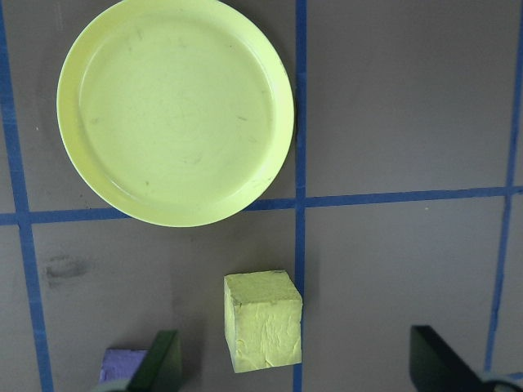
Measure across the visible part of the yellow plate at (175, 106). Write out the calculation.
True size ≈ 18.6 cm
Edges: (57, 113), (293, 113)
Size in pixels = 293 − 57 = 236 px
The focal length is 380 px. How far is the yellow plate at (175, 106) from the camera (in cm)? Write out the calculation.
Depth = focal length × true size ÷ size in pixels = 380 × 18.6 ÷ 236 = 29.9 cm
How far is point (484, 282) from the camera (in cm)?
42.7
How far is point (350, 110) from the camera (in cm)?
35.3
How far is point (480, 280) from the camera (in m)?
0.426
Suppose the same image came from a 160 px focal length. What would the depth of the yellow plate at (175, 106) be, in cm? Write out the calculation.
Depth = focal length × true size ÷ size in pixels = 160 × 18.6 ÷ 236 = 12.6 cm
